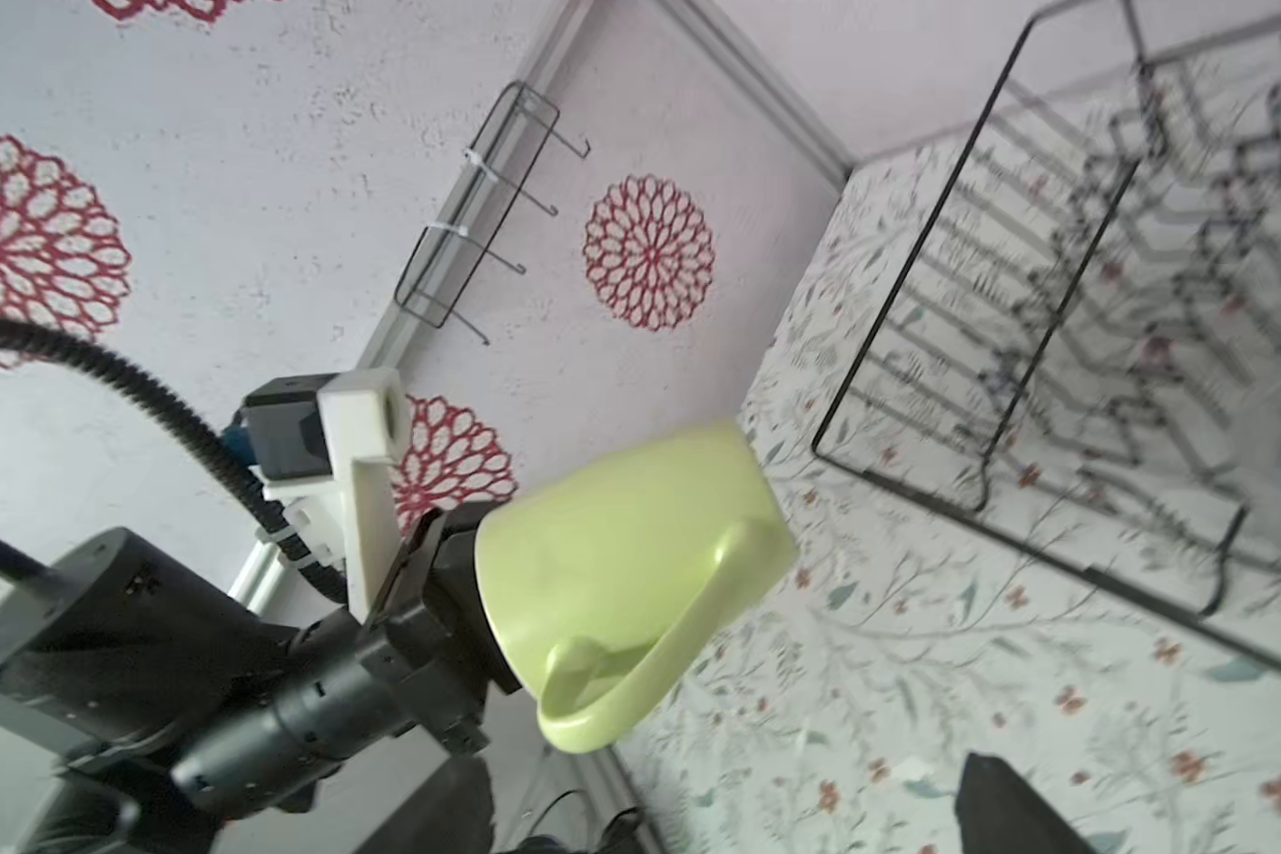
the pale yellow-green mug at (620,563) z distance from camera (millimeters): 202
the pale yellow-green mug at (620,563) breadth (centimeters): 10.1
